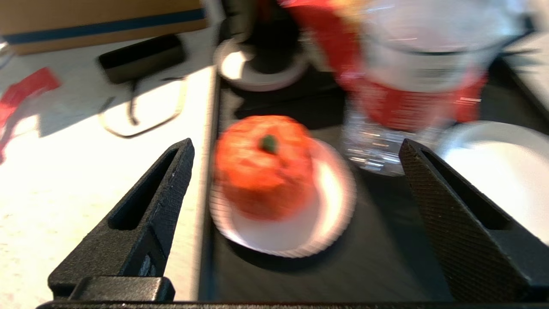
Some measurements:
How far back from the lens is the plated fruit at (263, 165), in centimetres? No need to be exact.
18 cm.

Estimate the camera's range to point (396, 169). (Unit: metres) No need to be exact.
0.22 m.

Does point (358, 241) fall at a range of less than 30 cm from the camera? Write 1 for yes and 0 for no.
1

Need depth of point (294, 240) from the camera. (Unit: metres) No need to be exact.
0.21 m.

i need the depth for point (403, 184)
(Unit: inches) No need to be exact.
9 in.

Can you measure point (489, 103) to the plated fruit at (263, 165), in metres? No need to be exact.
0.24 m.

